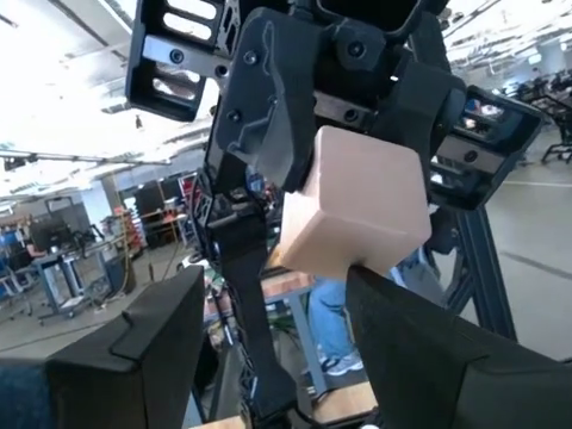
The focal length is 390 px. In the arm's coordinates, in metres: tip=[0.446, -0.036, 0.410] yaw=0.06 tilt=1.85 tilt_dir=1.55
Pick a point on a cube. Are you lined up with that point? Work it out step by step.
Cube: at (355, 204)
Spot straight below the gripper: (283, 285)
Offset right in the picture ≈ 0.023 m
Offset up in the picture ≈ -0.012 m, ignoring height (the point only appears above the landing spot because of the viewpoint)
Picture right, in the arm's axes = (cos(yaw), sin(yaw)) = (cos(0.06), sin(0.06)) = (0.998, 0.060)
Picture up, in the arm's axes = (-sin(yaw), cos(yaw)) = (-0.060, 0.998)
Move = offset right × picture right + offset up × picture up = 0.023 × (0.998, 0.060) + (-0.012) × (-0.060, 0.998) = (0.024, -0.011) m
New position = tip + move = (0.446, -0.036) + (0.024, -0.011) = (0.470, -0.047) m
Distance to move = √(0.024² + (-0.011)²) = 0.026 m
Lined up (within 0.02 m)? 0.026 ≥ 0.02, so no
